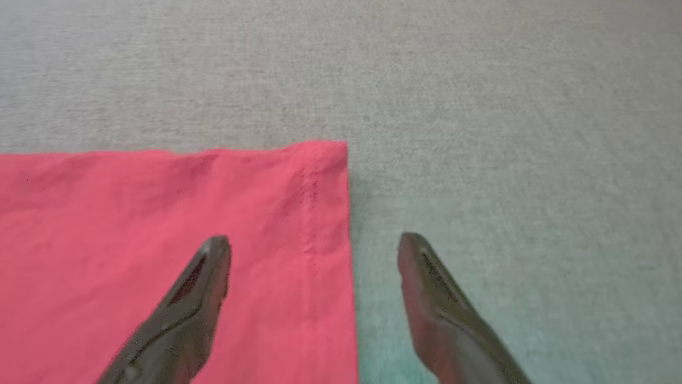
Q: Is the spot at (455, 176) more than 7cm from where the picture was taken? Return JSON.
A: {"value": true}
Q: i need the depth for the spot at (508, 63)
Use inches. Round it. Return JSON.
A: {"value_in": 9}
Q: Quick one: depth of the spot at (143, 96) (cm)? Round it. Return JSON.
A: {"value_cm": 19}
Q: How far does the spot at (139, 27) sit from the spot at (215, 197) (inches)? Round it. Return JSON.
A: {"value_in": 5}
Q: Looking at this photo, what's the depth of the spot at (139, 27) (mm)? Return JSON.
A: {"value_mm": 220}
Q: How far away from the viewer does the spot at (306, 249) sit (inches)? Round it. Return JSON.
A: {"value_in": 6}
